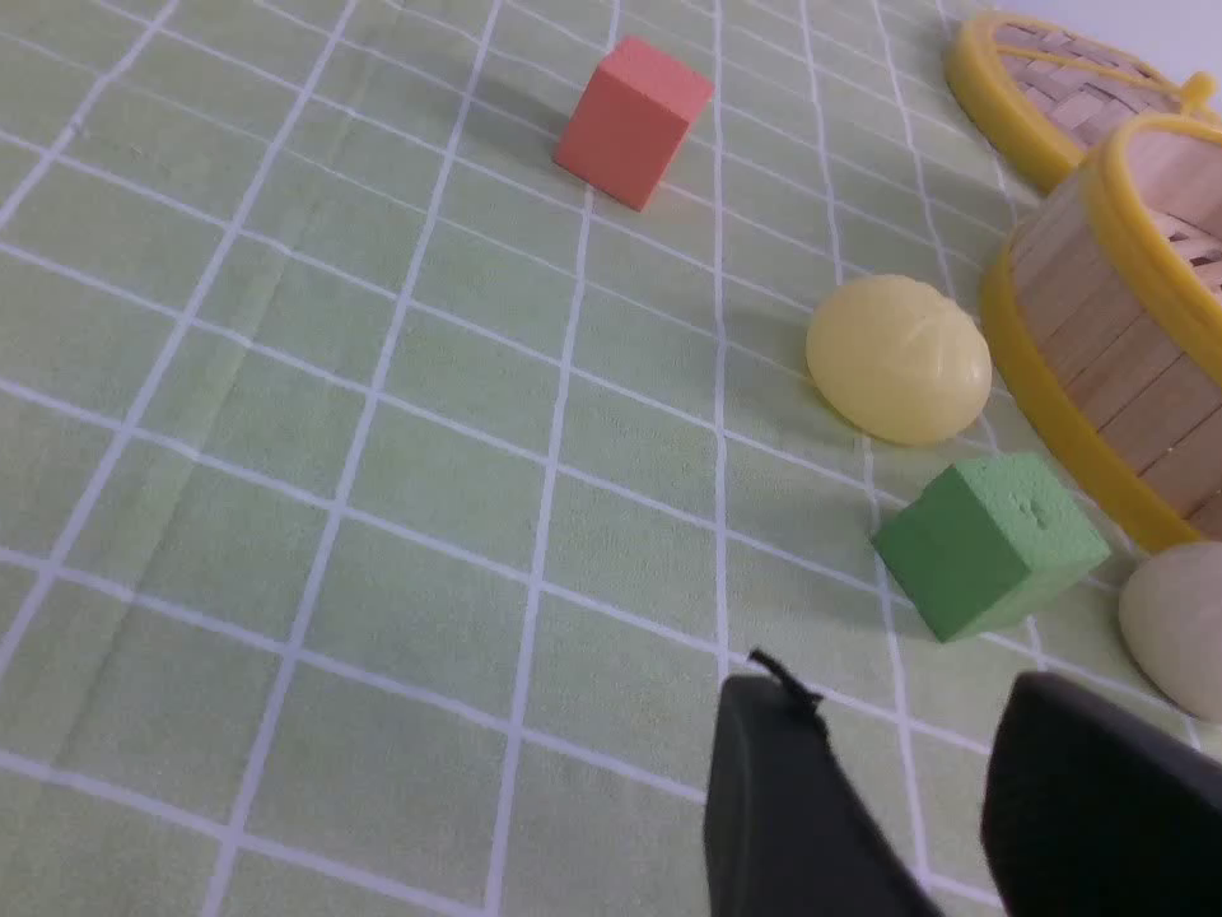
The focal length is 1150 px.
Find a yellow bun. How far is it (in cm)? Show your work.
Position in the image: (896, 345)
Edge pixels: (820, 306), (978, 414)
Apparent size = sqrt((978 - 820)^2 + (414 - 306)^2) = 191 px
Actual size: about 5.5 cm
Depth = focal length * actual size / apparent size = 1150 * 5.5 / 191 = 33.1 cm
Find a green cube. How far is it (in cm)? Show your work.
Position in the image: (992, 543)
Edge pixels: (911, 598), (1064, 487)
Apparent size = sqrt((1064 - 911)^2 + (598 - 487)^2) = 189 px
Actual size: about 4.8 cm
Depth = focal length * actual size / apparent size = 1150 * 4.8 / 189 = 29.2 cm
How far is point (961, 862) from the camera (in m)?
0.253
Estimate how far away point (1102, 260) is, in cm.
37.2
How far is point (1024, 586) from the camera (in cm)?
28.2
